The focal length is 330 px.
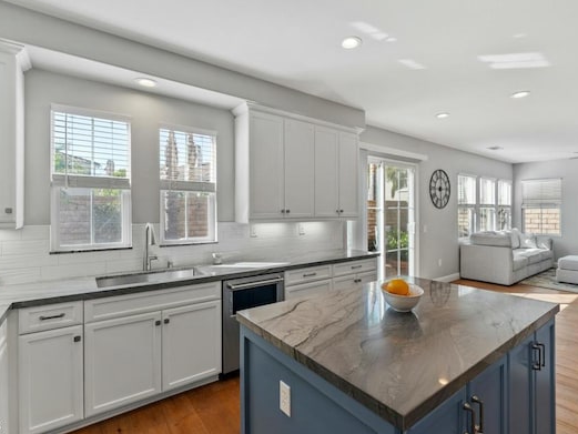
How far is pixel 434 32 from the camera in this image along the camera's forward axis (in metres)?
2.25

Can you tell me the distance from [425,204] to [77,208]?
497 centimetres

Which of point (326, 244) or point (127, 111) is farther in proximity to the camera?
point (326, 244)

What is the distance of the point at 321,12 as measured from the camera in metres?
2.07

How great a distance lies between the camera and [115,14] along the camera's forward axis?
218 cm

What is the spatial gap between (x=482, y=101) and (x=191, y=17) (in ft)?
10.4

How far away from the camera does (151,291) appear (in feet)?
7.92

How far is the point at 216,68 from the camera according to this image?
9.53 feet

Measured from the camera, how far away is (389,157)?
16.5 ft

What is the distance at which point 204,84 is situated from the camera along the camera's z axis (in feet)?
9.32

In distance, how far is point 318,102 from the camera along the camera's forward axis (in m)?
3.64

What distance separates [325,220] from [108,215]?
6.92 feet

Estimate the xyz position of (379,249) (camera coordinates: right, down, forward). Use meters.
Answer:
(1.37, 0.48, 4.92)

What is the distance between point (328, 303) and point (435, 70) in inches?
91.3

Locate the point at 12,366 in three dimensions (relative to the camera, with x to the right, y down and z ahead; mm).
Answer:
(-1560, 848, 2008)

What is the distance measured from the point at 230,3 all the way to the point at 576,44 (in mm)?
2529

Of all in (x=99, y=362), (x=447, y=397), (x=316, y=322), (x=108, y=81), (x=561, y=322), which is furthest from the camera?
(x=561, y=322)

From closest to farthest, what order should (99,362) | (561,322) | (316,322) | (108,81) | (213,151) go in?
(316,322), (99,362), (108,81), (213,151), (561,322)

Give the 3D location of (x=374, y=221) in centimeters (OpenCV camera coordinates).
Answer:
(127, 6, 483)

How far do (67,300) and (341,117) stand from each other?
3.10 metres

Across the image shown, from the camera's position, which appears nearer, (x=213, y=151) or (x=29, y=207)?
(x=29, y=207)

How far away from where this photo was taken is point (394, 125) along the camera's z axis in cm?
474

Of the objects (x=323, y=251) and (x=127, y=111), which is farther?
(x=323, y=251)
